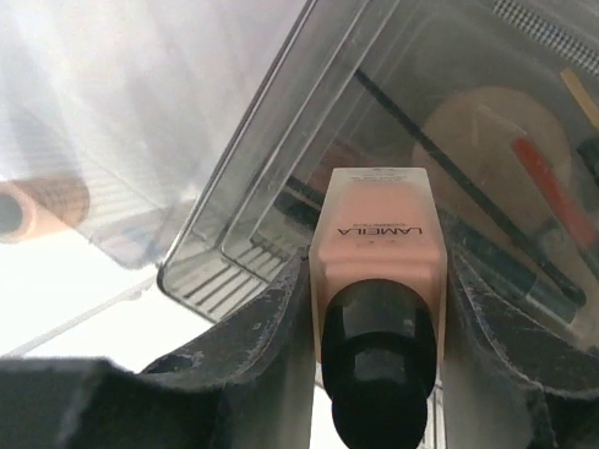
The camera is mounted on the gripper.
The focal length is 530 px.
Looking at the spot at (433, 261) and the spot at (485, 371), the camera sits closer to the spot at (485, 371).
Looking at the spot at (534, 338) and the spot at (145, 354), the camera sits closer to the spot at (534, 338).
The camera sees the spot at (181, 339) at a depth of 378mm.
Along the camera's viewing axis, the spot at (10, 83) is 375mm out.
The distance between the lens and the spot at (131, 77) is 354mm.
